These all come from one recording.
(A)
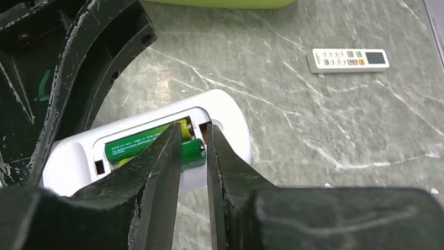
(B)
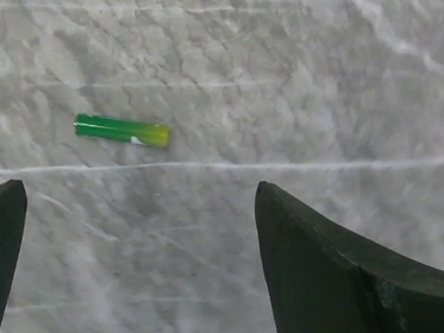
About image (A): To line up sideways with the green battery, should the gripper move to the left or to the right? Left.
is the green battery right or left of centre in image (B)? Left.
